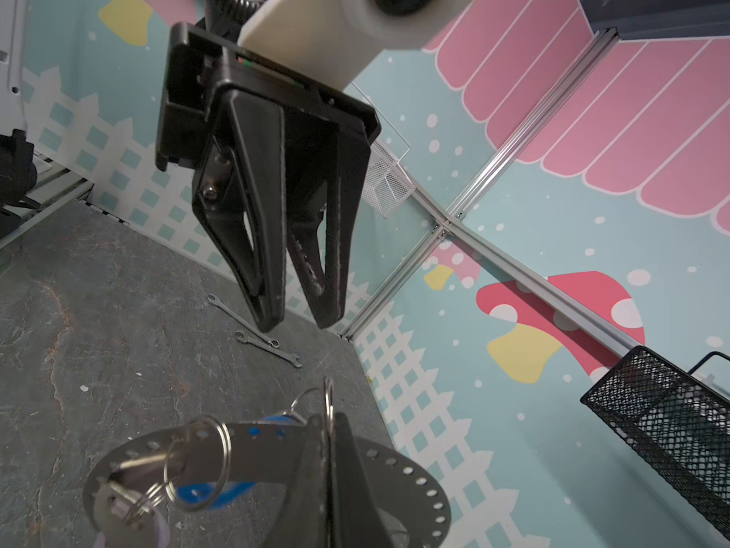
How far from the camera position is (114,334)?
1.210 feet

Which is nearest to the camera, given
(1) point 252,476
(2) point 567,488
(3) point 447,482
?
(1) point 252,476

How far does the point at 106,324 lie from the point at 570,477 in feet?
2.26

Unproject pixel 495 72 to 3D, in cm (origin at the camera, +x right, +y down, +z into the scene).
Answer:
(29.8, -44.2, 74.2)

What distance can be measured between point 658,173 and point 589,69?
0.35 metres

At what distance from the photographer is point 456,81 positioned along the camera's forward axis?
2.358ft

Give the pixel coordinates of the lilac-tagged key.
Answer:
(114, 505)

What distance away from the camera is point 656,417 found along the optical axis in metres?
0.44

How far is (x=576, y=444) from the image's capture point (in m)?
0.52

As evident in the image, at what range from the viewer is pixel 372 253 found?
86.0 centimetres

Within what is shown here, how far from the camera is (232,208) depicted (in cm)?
14.0

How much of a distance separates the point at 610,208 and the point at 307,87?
2.260 ft

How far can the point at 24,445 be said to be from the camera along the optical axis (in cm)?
23.8

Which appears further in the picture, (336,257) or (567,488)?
(567,488)

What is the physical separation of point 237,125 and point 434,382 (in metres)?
0.70

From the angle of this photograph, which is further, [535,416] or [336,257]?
[535,416]

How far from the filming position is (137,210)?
59.8 cm

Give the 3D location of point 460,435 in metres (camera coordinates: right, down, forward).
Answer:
(0.178, 0.291, 0.630)
